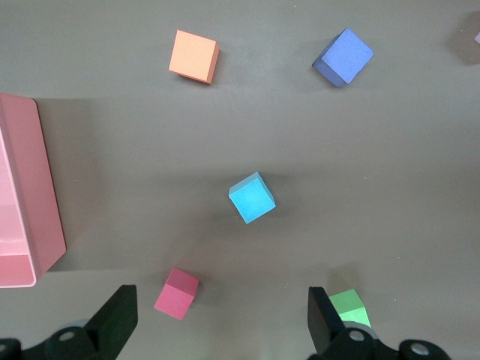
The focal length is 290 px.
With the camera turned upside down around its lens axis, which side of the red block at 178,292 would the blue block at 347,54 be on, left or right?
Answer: left
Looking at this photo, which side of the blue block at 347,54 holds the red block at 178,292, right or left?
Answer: left
